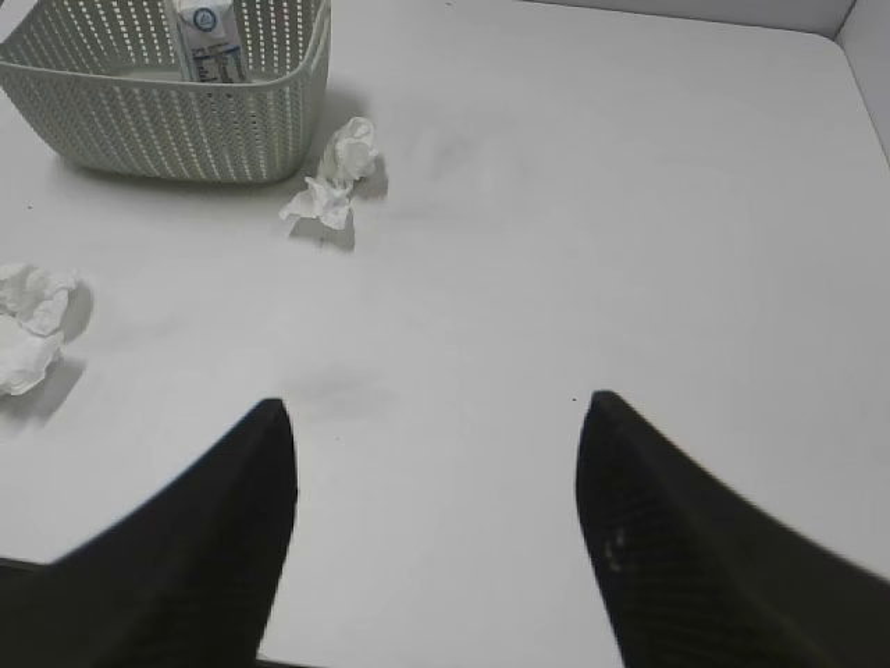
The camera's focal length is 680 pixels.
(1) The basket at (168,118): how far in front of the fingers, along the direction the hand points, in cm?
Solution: 33.2 centimeters
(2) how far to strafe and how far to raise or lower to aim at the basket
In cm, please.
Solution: Left 15.9 centimeters; up 0.5 centimeters
